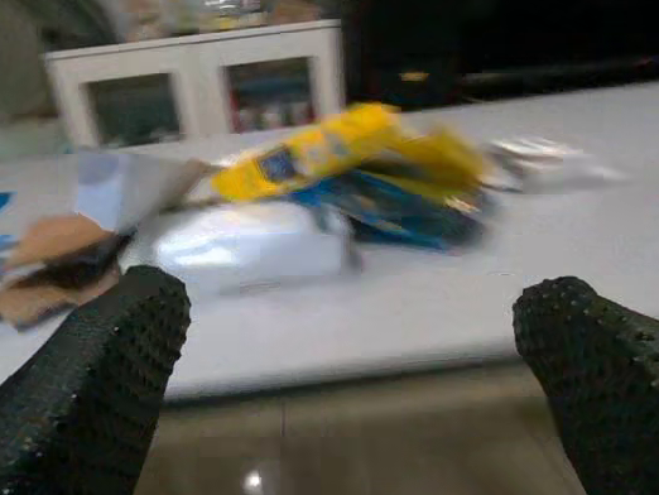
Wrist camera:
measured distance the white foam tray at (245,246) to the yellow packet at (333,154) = 8 centimeters
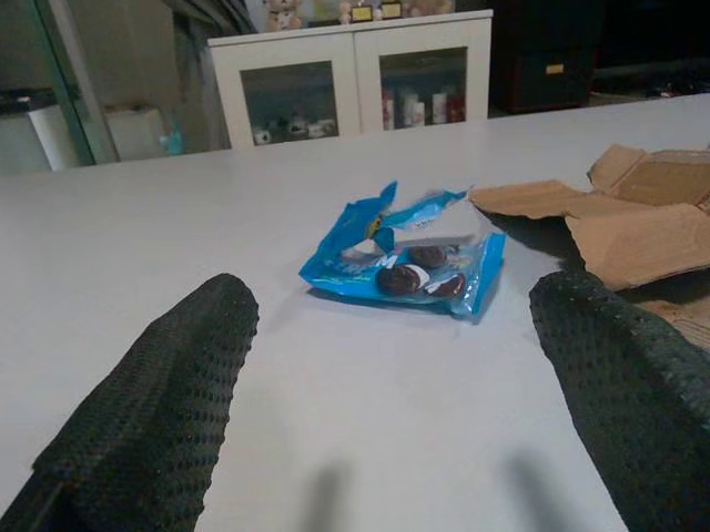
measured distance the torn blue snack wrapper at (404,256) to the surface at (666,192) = 20 centimeters
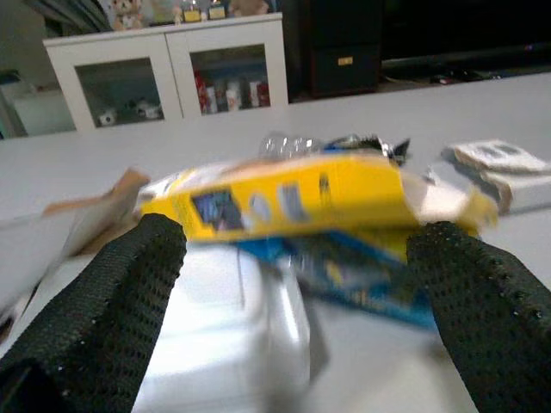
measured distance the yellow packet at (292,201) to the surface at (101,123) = 123 centimeters
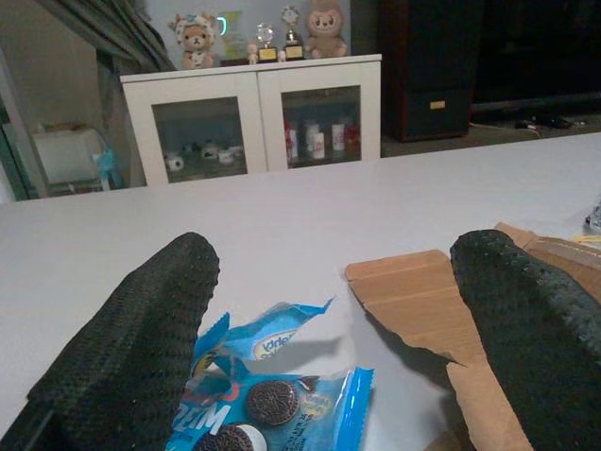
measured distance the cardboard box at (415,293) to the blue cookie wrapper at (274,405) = 14 centimeters
